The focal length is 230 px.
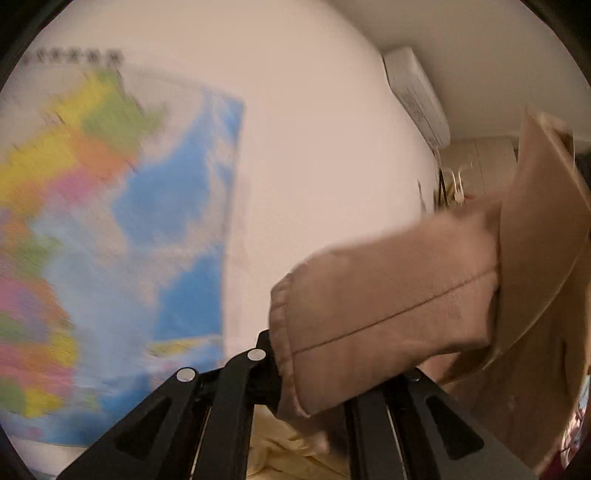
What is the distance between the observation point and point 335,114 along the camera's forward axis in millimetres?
603

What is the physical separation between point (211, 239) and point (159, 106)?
10.15 inches

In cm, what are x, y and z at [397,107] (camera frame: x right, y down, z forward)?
(59.4, -87.3, 103.8)

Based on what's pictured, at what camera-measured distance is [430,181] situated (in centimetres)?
145.3

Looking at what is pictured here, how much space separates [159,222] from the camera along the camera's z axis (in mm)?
298

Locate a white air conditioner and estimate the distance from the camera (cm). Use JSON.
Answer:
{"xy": [417, 92], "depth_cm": 100.9}

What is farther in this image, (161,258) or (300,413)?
(161,258)

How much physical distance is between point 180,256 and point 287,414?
32.1 centimetres

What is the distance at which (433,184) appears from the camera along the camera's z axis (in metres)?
1.545

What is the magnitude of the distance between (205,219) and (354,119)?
0.641 m

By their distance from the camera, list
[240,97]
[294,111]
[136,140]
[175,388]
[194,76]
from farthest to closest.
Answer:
1. [294,111]
2. [240,97]
3. [194,76]
4. [136,140]
5. [175,388]

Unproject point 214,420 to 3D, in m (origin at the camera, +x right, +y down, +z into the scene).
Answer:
(-0.024, 0.048, 0.050)

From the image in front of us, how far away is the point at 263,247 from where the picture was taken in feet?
1.447

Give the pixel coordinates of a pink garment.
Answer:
(388,310)

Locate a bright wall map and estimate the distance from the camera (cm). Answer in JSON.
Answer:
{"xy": [122, 229], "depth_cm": 25.7}

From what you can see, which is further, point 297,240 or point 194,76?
point 297,240

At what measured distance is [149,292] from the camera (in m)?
0.290

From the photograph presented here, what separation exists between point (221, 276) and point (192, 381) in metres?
0.327

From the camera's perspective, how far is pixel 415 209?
112.2 centimetres

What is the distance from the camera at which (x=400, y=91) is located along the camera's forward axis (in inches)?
40.18
